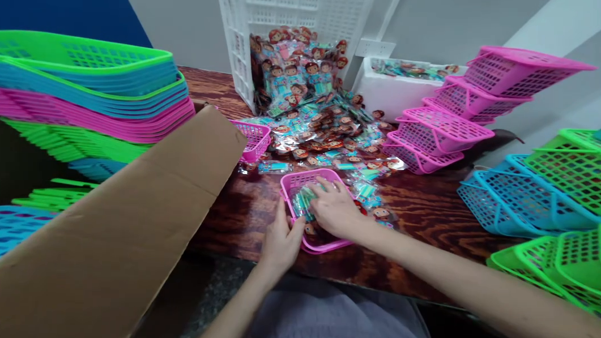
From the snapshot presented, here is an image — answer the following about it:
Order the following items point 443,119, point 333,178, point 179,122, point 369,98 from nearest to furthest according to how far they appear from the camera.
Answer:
point 179,122 < point 333,178 < point 443,119 < point 369,98

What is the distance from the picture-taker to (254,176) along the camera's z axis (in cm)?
51.7

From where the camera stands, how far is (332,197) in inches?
13.27

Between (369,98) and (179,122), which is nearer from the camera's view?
(179,122)

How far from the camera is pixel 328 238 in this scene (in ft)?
1.294

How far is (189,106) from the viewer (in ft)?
0.955

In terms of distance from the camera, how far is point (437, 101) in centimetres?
60.0

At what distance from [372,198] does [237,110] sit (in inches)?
28.22

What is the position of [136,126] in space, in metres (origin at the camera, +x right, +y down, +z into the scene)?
(-0.207, -0.071, 0.210)

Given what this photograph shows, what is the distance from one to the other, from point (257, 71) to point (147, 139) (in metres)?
0.537

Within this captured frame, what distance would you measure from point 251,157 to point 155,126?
27.1 cm

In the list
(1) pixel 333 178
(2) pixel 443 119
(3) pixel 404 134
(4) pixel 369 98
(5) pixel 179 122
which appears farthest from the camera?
(4) pixel 369 98

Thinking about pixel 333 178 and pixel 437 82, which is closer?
pixel 333 178

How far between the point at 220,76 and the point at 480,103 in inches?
48.18

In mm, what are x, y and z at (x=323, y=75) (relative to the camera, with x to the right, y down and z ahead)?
(83, -442, 595)

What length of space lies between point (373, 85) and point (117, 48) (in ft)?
2.382

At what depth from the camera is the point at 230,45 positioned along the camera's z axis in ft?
2.062

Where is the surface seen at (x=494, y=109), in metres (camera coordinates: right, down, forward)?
(0.529, -0.219, 0.479)

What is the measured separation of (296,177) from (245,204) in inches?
6.26

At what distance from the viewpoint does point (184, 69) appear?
3.375 ft

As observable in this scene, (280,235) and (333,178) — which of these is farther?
(333,178)

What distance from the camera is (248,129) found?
0.594 metres

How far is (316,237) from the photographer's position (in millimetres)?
382
